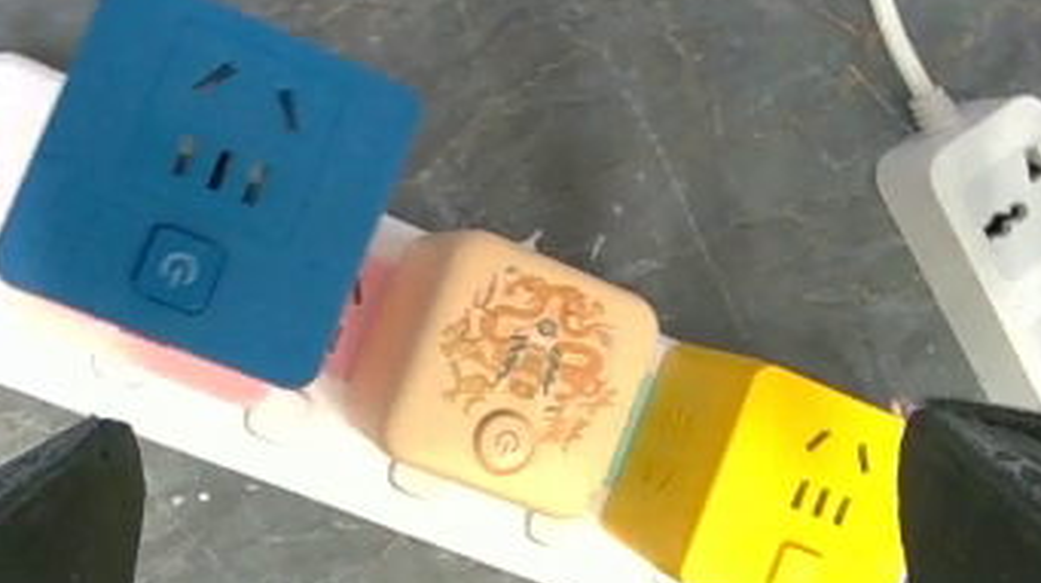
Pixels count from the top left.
Query: Two claims: the yellow plug near (755, 477) is to the left of the blue cube plug near (227, 135), or the yellow plug near (755, 477) is to the right of the blue cube plug near (227, 135), from the camera's view. Which direction appears in the false claim: right or left? Answer in JSON.
Result: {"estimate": "left"}
Query: If a vertical line swept across the image from right to left, which would it hit last: the blue cube plug near (227, 135) or the yellow plug near (755, 477)? Answer in JSON.
Result: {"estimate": "the blue cube plug"}
